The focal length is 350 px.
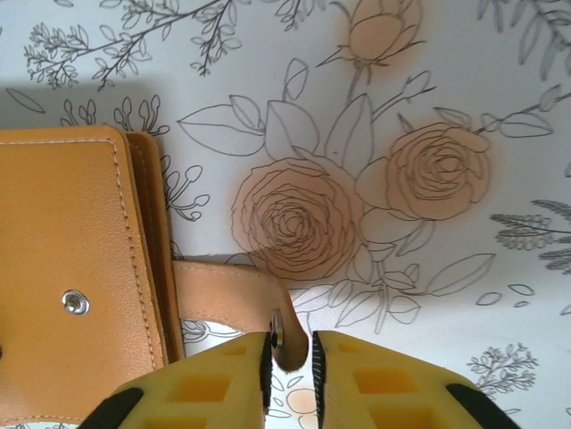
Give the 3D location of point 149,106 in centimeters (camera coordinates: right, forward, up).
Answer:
(-4.1, 10.1, 3.1)

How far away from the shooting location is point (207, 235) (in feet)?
0.360

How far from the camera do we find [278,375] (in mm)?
121

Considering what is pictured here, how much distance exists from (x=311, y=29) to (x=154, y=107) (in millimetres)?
49

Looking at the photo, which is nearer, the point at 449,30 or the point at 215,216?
the point at 449,30

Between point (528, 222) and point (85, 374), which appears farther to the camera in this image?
point (85, 374)

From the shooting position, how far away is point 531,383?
0.341ft

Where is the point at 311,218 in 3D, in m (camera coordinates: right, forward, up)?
(0.007, 0.102, -0.001)

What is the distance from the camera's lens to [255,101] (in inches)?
3.75

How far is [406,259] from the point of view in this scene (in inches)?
3.94

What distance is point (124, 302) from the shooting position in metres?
0.103

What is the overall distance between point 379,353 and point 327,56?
7.2cm

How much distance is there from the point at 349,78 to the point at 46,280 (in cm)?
10.5

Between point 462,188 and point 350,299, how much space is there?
1.79 inches

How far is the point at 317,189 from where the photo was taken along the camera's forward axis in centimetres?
9.9

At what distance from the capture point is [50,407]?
0.124 metres

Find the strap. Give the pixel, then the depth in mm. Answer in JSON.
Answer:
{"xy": [223, 290], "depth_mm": 110}
